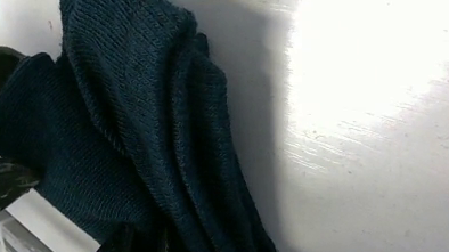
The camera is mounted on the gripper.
**Question:** How far left/right must the TCP travel to sit in line with the socks seen at (135, 146)?
**Answer:** 0.3 centimeters to the left

**Question:** how much further does the gripper need to advance to be level with the socks seen at (135, 146)
**Answer:** 0.6 centimeters

